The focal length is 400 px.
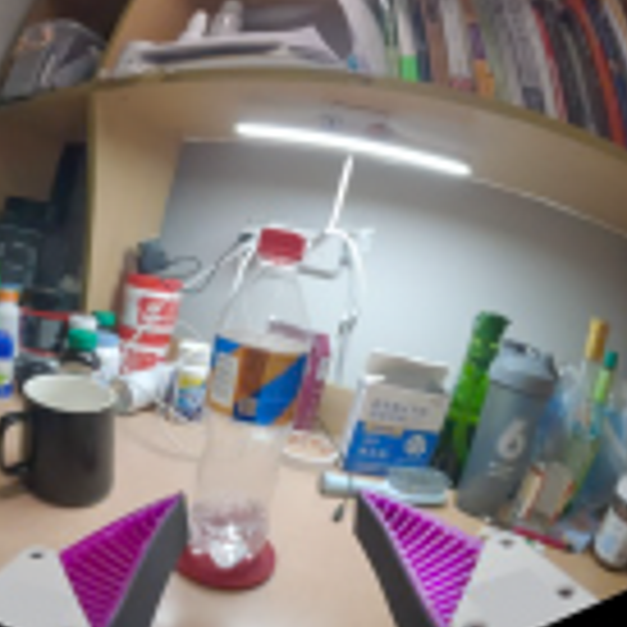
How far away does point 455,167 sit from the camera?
1.515 feet

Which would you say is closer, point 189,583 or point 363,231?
point 189,583

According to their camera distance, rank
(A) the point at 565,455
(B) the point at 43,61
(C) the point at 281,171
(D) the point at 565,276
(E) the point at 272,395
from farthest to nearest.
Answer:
(C) the point at 281,171
(D) the point at 565,276
(B) the point at 43,61
(A) the point at 565,455
(E) the point at 272,395

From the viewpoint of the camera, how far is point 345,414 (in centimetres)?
64.3

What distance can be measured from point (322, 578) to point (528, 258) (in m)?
0.69

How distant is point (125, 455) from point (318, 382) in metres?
0.30

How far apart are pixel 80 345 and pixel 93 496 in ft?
0.71

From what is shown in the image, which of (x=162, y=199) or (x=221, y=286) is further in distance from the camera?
(x=221, y=286)

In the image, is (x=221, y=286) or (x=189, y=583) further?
(x=221, y=286)

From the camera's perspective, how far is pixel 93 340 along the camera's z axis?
446mm

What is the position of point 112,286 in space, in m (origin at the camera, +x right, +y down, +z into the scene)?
(-0.358, -0.054, 0.653)

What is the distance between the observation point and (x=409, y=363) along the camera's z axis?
0.53 meters

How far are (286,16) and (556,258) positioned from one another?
0.76m

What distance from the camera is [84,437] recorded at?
0.907 feet

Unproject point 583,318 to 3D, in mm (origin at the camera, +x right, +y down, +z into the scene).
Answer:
(559, -2, 682)

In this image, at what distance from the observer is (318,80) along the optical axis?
400mm

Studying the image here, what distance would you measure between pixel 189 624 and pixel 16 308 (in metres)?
0.53

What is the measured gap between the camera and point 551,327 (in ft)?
2.31

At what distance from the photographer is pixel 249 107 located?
0.51m

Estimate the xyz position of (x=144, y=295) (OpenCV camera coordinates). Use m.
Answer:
(-0.281, -0.034, 0.628)

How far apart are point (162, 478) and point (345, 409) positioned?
342 millimetres

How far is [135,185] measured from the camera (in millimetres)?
637

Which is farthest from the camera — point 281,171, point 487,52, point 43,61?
point 281,171
